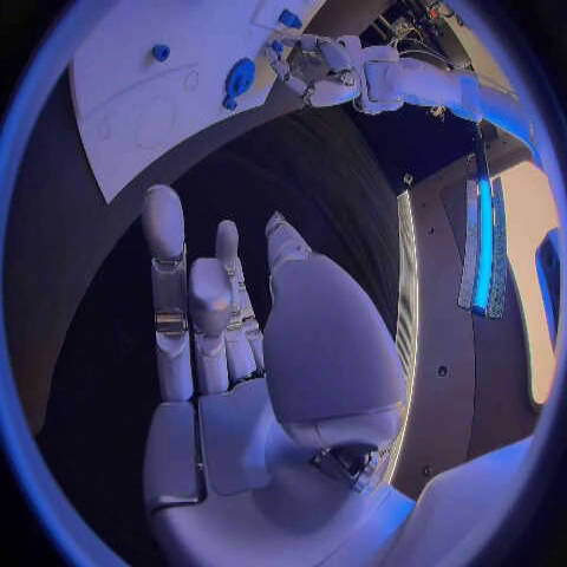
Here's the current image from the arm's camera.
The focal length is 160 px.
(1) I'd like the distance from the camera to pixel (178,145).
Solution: 0.194 meters
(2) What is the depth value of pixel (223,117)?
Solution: 0.237 meters
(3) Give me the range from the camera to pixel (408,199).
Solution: 2.100 meters
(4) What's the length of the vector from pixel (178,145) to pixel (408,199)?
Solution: 3.211 meters
